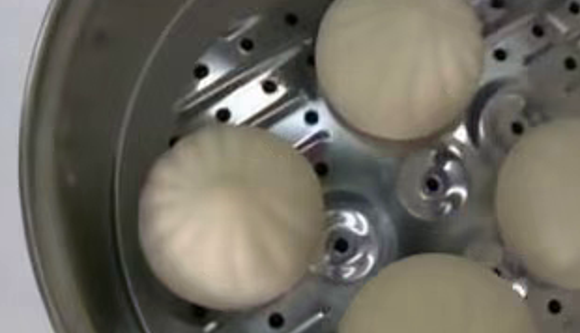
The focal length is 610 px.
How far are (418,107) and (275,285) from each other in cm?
9.4

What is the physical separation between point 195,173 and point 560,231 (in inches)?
5.71

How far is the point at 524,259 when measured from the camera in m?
0.251

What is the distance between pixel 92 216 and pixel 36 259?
0.045 metres

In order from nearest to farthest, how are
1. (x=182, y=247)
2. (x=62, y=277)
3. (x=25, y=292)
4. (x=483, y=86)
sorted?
(x=62, y=277), (x=182, y=247), (x=483, y=86), (x=25, y=292)

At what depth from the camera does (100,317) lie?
0.224m

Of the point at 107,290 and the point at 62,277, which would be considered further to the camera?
the point at 107,290

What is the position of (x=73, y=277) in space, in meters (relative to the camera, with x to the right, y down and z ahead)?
(-0.070, 0.038, 0.217)

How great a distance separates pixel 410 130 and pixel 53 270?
14.7 cm

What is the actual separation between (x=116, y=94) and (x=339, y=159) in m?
0.097

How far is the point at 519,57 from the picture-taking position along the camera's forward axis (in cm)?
29.3

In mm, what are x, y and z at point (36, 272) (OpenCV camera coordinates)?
(-78, 34, 210)

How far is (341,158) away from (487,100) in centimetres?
7.6

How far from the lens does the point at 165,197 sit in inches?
9.49

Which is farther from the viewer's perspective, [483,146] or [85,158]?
[483,146]

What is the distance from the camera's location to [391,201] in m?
0.280

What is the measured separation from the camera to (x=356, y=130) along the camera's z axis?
28.8 cm

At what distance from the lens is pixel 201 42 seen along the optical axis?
30.3 cm

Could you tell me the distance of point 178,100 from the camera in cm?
29.8

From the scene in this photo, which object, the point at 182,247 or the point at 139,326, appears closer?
the point at 182,247

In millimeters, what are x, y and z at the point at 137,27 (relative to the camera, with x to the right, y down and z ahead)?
(-61, -57, 279)

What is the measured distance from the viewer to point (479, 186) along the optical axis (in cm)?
27.7

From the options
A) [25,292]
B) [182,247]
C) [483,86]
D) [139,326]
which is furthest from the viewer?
[25,292]
